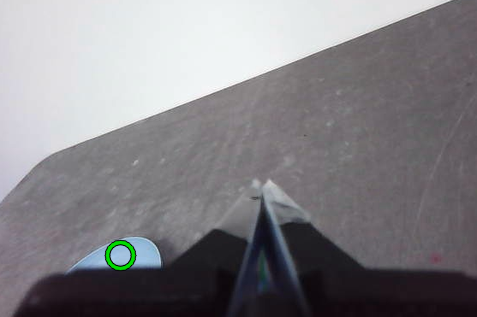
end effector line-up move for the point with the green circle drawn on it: left by 7 inches; down by 11 inches
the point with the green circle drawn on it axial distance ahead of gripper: 12 inches
